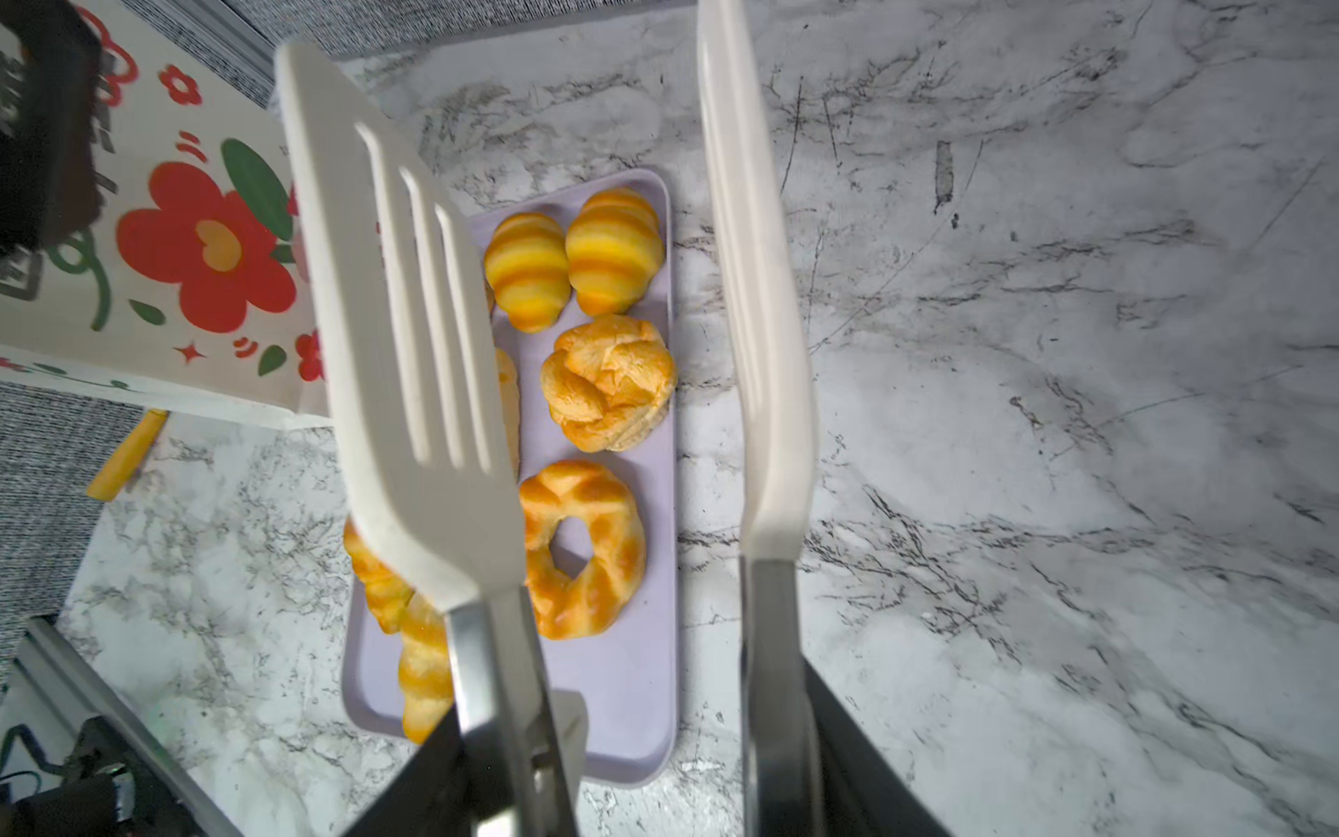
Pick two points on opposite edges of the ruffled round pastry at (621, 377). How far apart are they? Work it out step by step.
Actual size ~ 8.3 cm
Edges: (550, 413), (670, 354)
Size in pixels = sqrt((670 - 550)**2 + (413 - 354)**2) = 134 px
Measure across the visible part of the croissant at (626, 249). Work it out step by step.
Actual size ~ 6.7 cm
Edges: (567, 256), (664, 245)
Size in pixels = sqrt((664 - 567)**2 + (256 - 245)**2) = 98 px
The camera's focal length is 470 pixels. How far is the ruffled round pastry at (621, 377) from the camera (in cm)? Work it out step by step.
Distance from the camera = focal length * actual size / size in pixels = 470 * 8.3 / 134 = 29.1 cm
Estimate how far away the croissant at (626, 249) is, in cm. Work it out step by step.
Distance from the camera = focal length * actual size / size in pixels = 470 * 6.7 / 98 = 32.1 cm
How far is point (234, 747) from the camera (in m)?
0.395
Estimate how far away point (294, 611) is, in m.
0.405
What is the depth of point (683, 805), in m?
0.259
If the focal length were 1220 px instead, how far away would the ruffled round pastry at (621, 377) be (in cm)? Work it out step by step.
Distance from the camera = focal length * actual size / size in pixels = 1220 * 8.3 / 134 = 75.6 cm
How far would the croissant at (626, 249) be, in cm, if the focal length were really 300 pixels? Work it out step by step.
Distance from the camera = focal length * actual size / size in pixels = 300 * 6.7 / 98 = 20.5 cm
